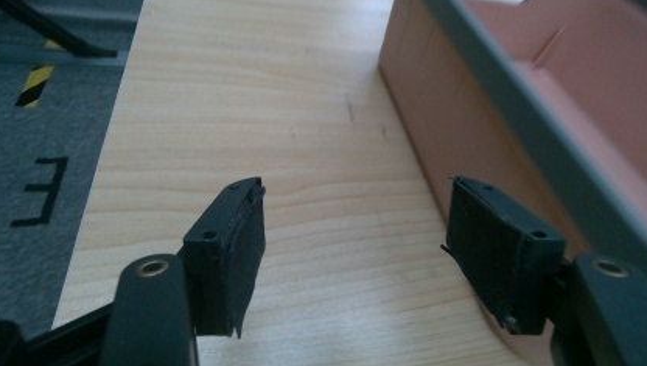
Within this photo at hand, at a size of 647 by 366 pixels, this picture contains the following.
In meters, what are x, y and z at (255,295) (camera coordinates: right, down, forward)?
(-0.030, 0.050, 0.151)

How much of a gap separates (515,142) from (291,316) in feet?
0.383

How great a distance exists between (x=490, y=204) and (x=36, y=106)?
3.599 ft

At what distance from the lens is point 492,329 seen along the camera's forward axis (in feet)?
0.527

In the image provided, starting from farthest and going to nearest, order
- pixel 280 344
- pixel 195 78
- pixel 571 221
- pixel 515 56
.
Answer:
pixel 515 56 > pixel 195 78 > pixel 280 344 > pixel 571 221

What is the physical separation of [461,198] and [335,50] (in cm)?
22.3

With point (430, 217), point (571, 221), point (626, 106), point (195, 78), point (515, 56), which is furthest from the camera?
point (515, 56)

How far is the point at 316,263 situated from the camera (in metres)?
0.165

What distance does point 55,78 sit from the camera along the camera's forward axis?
0.909m

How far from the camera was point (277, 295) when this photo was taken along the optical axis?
0.152 m

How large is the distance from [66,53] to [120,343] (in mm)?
1244

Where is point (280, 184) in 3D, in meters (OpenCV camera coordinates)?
(-0.024, 0.001, 0.189)

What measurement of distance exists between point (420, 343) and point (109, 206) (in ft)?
0.527

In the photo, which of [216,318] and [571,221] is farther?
[571,221]

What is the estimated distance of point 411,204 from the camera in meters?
0.198

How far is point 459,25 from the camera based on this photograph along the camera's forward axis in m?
0.160

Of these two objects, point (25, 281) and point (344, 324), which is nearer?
point (344, 324)

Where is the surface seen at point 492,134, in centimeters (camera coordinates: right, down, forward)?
(7.5, -2.1, 15.0)

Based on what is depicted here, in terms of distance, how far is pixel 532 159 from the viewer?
0.122 metres

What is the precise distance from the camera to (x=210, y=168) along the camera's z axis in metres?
0.187

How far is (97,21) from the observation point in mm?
1073

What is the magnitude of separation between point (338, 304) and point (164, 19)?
0.838ft

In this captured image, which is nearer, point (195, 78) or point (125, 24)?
point (195, 78)
